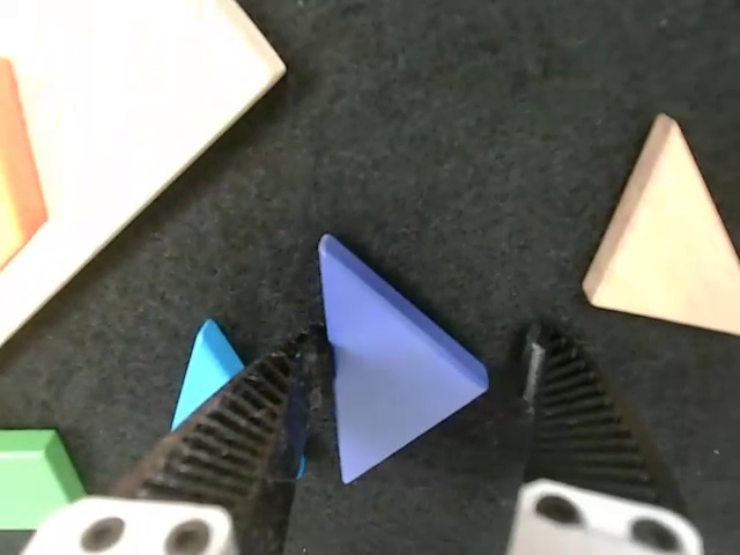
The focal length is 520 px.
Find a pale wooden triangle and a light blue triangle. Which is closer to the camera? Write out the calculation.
Pale wooden triangle: pixel (666, 232), depth ≈ 9.8 cm
Light blue triangle: pixel (208, 364), depth ≈ 12.1 cm
Comparison: 9.8 < 12.1
Closer: pale wooden triangle
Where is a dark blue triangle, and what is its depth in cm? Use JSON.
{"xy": [387, 364], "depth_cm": 11.7}
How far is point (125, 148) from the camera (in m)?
0.101
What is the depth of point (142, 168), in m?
0.103
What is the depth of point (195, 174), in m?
0.107
